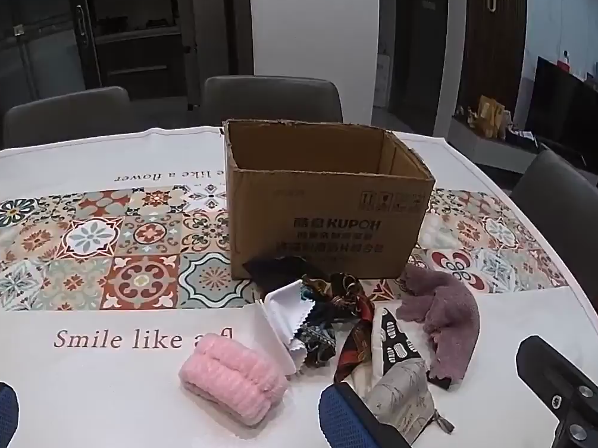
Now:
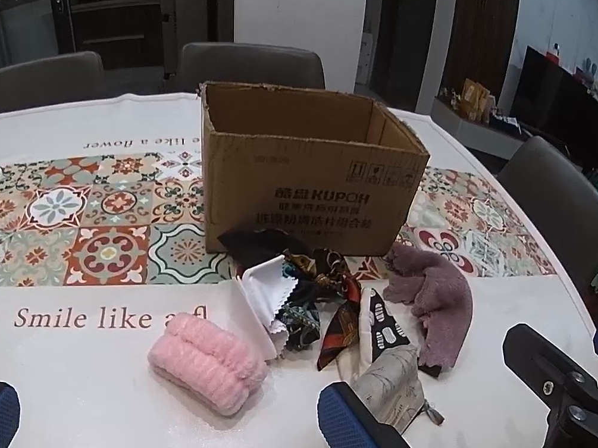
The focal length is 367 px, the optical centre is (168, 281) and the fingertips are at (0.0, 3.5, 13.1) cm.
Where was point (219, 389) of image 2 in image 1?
[243, 401]
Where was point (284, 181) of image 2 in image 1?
[301, 212]
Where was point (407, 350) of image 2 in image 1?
[415, 362]
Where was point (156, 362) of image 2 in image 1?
[187, 378]
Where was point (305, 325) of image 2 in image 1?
[322, 342]
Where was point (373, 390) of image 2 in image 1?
[382, 399]
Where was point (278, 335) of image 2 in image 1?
[297, 352]
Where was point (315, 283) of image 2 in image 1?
[331, 304]
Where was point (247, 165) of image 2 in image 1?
[267, 198]
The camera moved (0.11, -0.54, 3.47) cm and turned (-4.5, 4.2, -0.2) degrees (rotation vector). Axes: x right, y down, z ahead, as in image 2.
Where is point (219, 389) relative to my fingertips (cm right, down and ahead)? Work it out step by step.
In image 1: (243, 401)
Lens distortion: too large to triangulate
Estimated depth: about 27.4 cm
Right of the camera: about 3.9 cm
Down from the camera: about 8.3 cm
Offset = (right, down, depth) - fingertips = (3.9, 8.3, 27.4) - (0.0, 3.5, 13.1) = (3.9, 4.8, 14.3) cm
Between the fingers? no
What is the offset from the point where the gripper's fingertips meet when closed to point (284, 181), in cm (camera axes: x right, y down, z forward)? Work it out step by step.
In image 1: (301, 212)
Lens distortion: small
With the camera's turn undone = (301, 212) rotated by (4.5, -4.2, 0.2) degrees = (274, 184)
Shift in x = 274 - 284 = -10 px
Pixels from centre = 274 - 168 = 106 px
Depth = (focal length * move right - pixels from centre * move ahead) / shift = (367 * 0.11 - 106 * 3.47) / (-10) = (40.37 - 367.82) / (-10) = -327.45 / (-10) = 32.7 cm
Right of the camera: about 11.1 cm
Down from the camera: about -9.5 cm
Offset = (right, down, depth) - fingertips = (11.1, -9.5, 32.7) - (0.0, 3.5, 13.1) = (11.1, -13.0, 19.6) cm
Between the fingers? no
